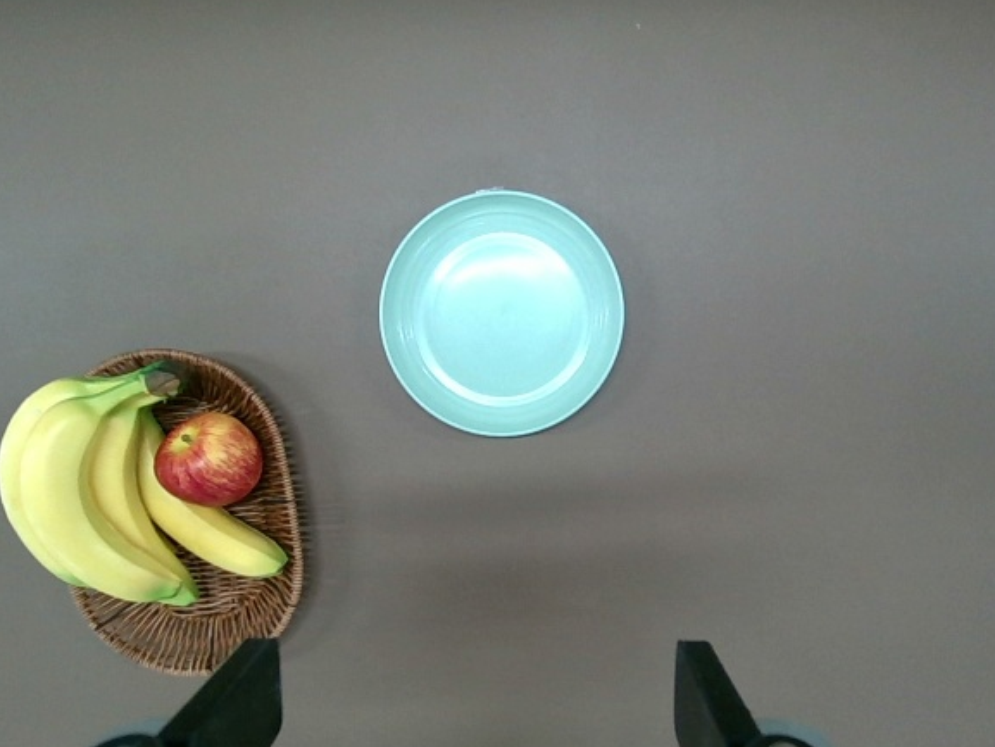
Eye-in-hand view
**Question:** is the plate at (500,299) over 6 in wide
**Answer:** yes

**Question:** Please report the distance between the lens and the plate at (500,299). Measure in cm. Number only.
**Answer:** 55.9

